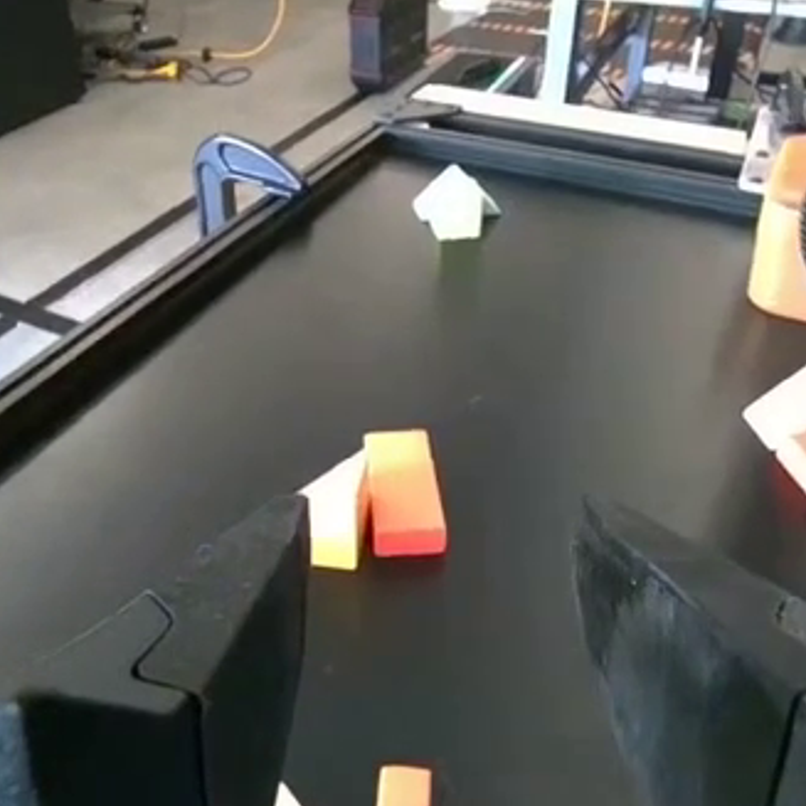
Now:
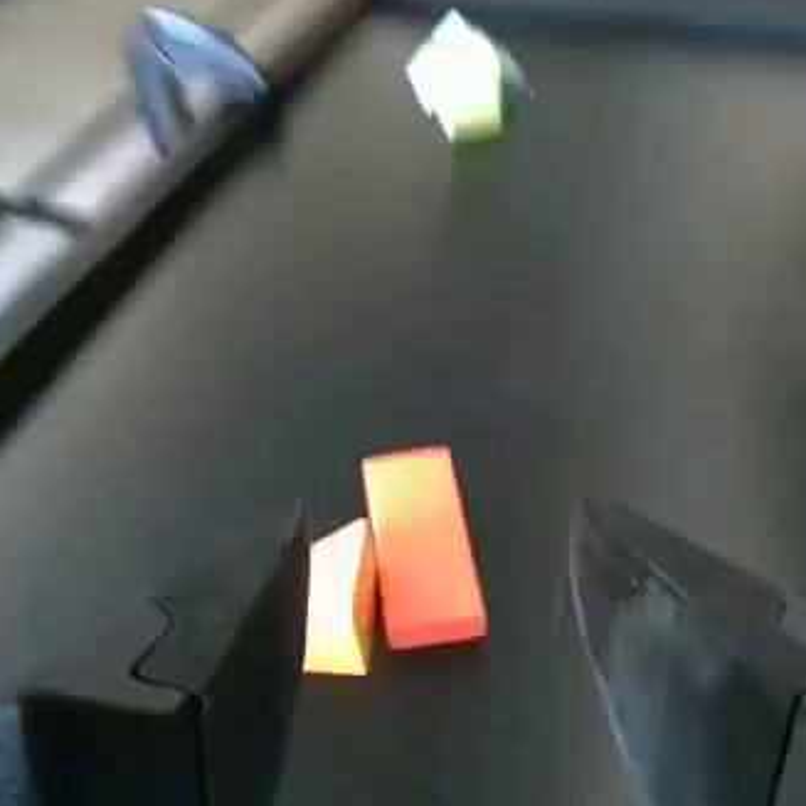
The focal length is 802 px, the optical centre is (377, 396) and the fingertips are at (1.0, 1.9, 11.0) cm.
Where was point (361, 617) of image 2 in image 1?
[357, 526]
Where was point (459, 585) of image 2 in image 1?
[429, 512]
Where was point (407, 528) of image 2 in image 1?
[393, 475]
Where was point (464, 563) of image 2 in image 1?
[433, 499]
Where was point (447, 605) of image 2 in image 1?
[419, 524]
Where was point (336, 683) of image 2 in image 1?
[333, 580]
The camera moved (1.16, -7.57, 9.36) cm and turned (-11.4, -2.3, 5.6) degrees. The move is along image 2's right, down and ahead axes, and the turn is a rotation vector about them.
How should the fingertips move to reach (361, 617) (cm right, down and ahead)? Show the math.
Match in image 1: (357, 526)
Lens distortion: small
Without the rotation = (357, 526) rotated by (11.4, 2.3, -5.6) degrees = (394, 365)
Parallax in y = 365 - 617 = -252 px
Pixels from centre = 365 - 396 = -31 px
Depth = (focal length * move down - pixels from centre * move ahead) / parallax = (802 * (-7.57) - (-31) * 9.36) / (-252) = (-6071.14 - (-290.16)) / (-252) = -5780.98 / (-252) = 22.9 cm
Right of the camera = (x - centre x) * depth / focal length = (361 - 377) * 22.9 / 802 = -0.5 cm
Down from the camera = (y - centre y) * depth / focal length = (617 - 396) * 22.9 / 802 = 6.3 cm
Offset = (right, down, depth) - fingertips = (-0.5, 6.3, 22.9) - (1.0, 1.9, 11.0) = (-1.5, 4.4, 11.9) cm
Would closing now pinch that exact spot? no
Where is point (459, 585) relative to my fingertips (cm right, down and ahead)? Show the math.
Match in image 1: (429, 512)
Lens distortion: small
Without the rotation = (429, 512) rotated by (11.4, 2.3, -5.6) degrees = (464, 345)
Parallax in y = 345 - 585 = -240 px
Pixels from centre = 345 - 396 = -51 px
Depth = (focal length * move down - pixels from centre * move ahead) / parallax = (802 * (-7.57) - (-51) * 9.36) / (-240) = (-6071.14 - (-477.36)) / (-240) = -5593.78 / (-240) = 23.3 cm
Right of the camera = (x - centre x) * depth / focal length = (459 - 377) * 23.3 / 802 = 2.4 cm
Down from the camera = (y - centre y) * depth / focal length = (585 - 396) * 23.3 / 802 = 5.5 cm
Offset = (right, down, depth) - fingertips = (2.4, 5.5, 23.3) - (1.0, 1.9, 11.0) = (1.4, 3.6, 12.3) cm
Would closing now pinch that exact spot? no
